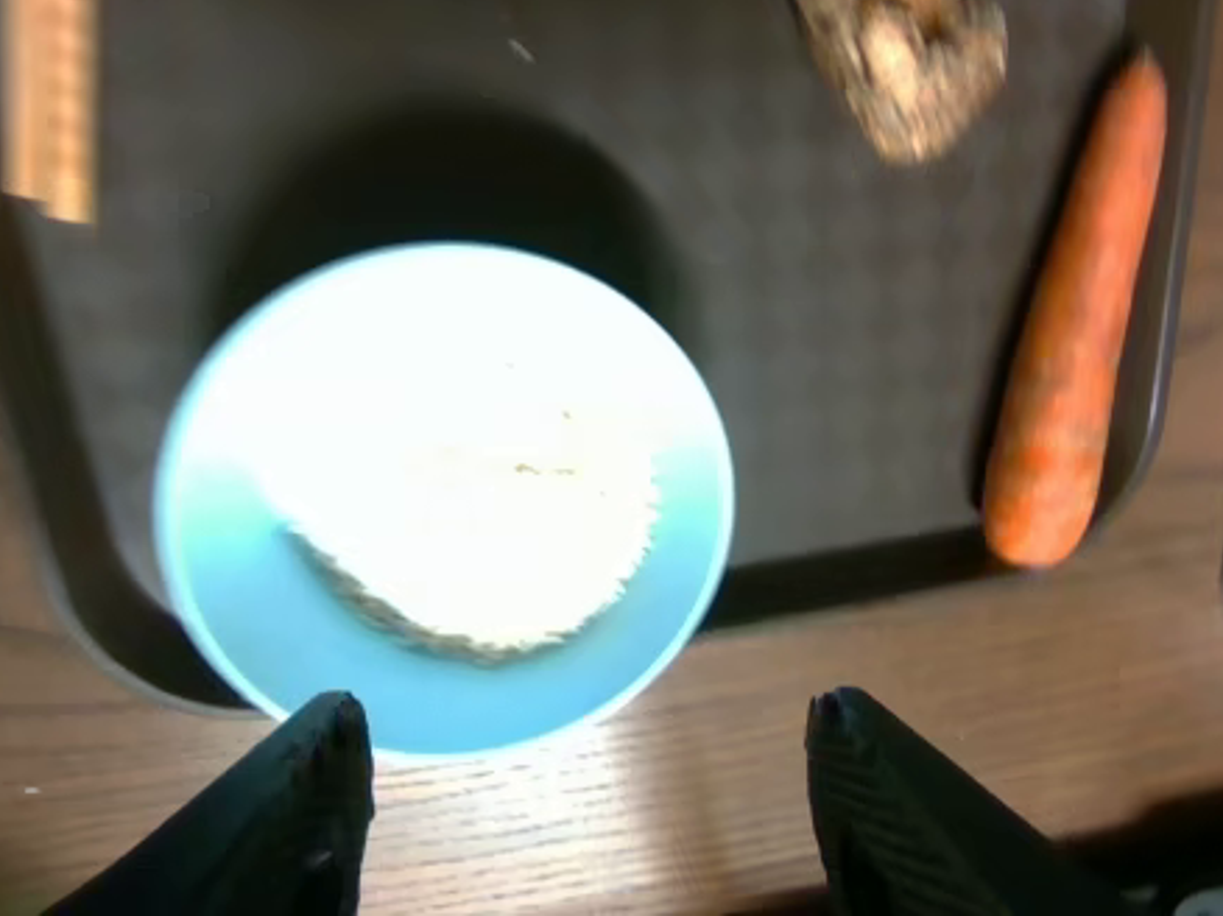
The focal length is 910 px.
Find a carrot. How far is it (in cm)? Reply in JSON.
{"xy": [1045, 467], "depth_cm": 24.1}
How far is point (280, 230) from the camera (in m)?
0.212
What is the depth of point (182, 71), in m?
0.198
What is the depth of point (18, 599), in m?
0.229
